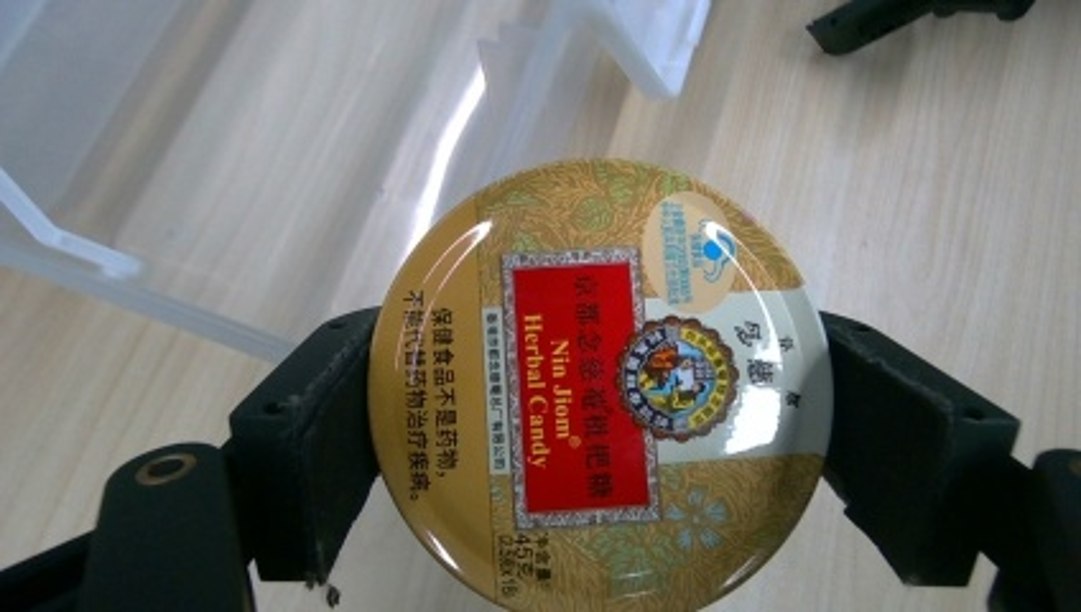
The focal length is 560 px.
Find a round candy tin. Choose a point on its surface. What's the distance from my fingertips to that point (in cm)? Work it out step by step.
Where the fingertips would meet: at (587, 343), depth: about 11.4 cm
Round candy tin: at (597, 376), depth: about 7.8 cm
Forward = object depth - fingertip depth = 7.8 - 11.4 = -3.6 cm
Right of the fingertips: about -0.2 cm
Down from the fingertips: about 0.2 cm
Straight-line distance = sqrt(forward^2 + right^2 + down^2) = sqrt((-3.6)^2 + (-0.2)^2 + 0.2^2) = 3.6 cm
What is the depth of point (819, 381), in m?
0.08
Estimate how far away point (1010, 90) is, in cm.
24.9
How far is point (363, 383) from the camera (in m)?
0.08
